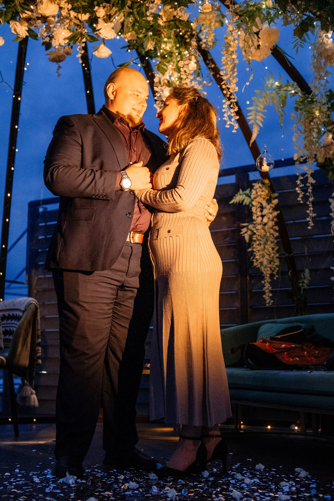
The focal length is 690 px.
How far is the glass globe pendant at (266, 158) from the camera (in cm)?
345.0
